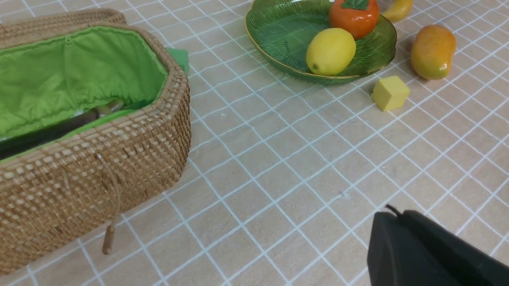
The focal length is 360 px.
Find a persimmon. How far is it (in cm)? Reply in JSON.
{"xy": [354, 14], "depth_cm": 58.9}
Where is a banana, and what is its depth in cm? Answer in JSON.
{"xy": [396, 12], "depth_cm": 66.5}
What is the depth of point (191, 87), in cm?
53.8
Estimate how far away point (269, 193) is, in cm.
43.5
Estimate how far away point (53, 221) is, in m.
0.323
